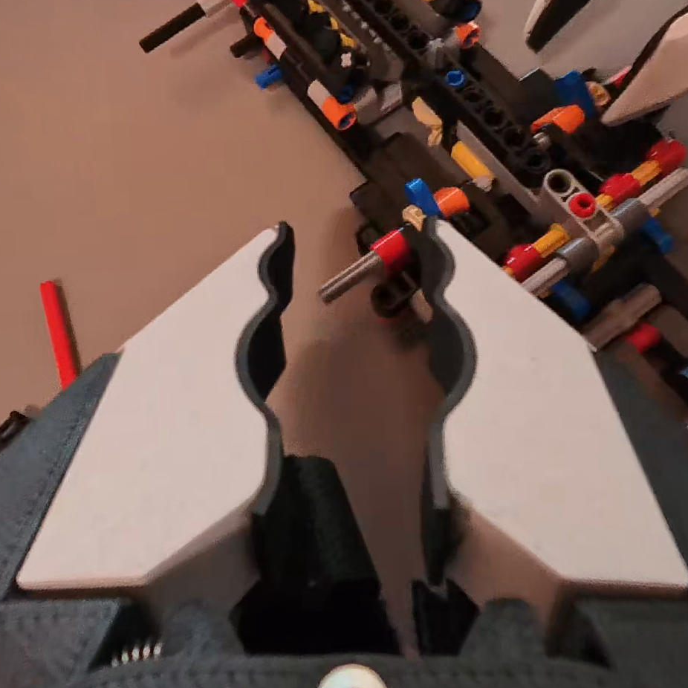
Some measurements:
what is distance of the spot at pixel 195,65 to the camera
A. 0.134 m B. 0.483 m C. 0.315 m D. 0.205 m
D
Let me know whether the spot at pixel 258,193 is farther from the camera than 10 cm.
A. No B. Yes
B
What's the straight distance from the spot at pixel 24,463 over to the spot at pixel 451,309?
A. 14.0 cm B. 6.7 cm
B
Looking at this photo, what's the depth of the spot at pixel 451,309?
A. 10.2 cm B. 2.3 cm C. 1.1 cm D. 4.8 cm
A
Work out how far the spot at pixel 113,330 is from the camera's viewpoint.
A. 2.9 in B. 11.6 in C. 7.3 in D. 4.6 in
C
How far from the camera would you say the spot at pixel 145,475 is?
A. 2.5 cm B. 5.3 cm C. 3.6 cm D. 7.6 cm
D
